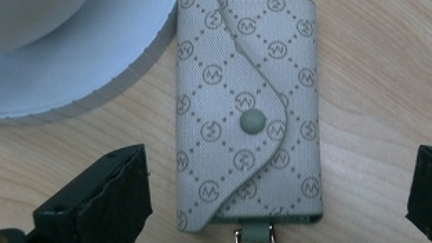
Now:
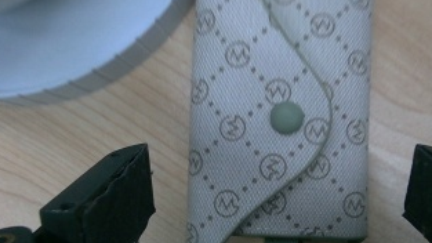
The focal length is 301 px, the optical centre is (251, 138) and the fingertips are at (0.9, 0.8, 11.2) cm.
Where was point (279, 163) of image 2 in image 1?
[249, 157]
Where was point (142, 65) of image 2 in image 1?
[133, 87]
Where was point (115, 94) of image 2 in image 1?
[110, 111]
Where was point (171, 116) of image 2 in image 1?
[159, 127]
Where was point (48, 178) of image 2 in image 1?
[53, 186]
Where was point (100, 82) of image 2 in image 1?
[98, 101]
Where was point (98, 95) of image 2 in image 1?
[96, 113]
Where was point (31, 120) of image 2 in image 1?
[36, 137]
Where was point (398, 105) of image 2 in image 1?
[343, 110]
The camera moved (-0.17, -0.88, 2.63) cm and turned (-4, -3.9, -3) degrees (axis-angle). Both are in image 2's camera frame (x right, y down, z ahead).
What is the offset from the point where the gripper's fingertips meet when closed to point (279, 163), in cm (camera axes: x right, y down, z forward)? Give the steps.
Same point in image 1: (249, 157)
Lens distortion: small
Without the rotation = (249, 157) rotated by (4, 3.9, 3) degrees = (269, 136)
Shift in y = 136 - 163 = -27 px
Pixels from centre = 136 - 138 = -2 px
Depth = (focal length * move down - pixels from centre * move ahead) / shift = (301 * (-0.88) - (-2) * 2.63) / (-27) = (-264.88 - (-5.26)) / (-27) = -259.62 / (-27) = 9.6 cm
Right of the camera = (x - centre x) * depth / focal length = (279 - 251) * 9.6 / 301 = 0.9 cm
Down from the camera = (y - centre y) * depth / focal length = (163 - 138) * 9.6 / 301 = 0.8 cm
From the fingertips = (right, down, depth) - fingertips = (0.9, 0.8, 9.6) - (0.9, 0.8, 11.2) = (0.0, 0.0, -1.6) cm
Between the fingers? yes
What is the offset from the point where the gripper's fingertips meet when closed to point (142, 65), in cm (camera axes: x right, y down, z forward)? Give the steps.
Same point in image 1: (133, 87)
Lens distortion: small
Without the rotation = (133, 87) rotated by (4, 3.9, 3) degrees = (158, 61)
Shift in x = 158 - 142 = 16 px
Pixels from centre = 158 - 251 = -93 px
Depth = (focal length * move right - pixels from centre * move ahead) / shift = (301 * (-0.17) - (-93) * 2.63) / 16 = (-51.17 - (-244.59)) / 16 = 193.42 / 16 = 12.1 cm
Right of the camera = (x - centre x) * depth / focal length = (142 - 251) * 12.1 / 301 = -4.4 cm
Down from the camera = (y - centre y) * depth / focal length = (65 - 138) * 12.1 / 301 = -2.9 cm
From the fingertips = (right, down, depth) - fingertips = (-4.4, -2.9, 12.1) - (0.9, 0.8, 11.2) = (-5.3, -3.7, 0.9) cm
Between the fingers? no
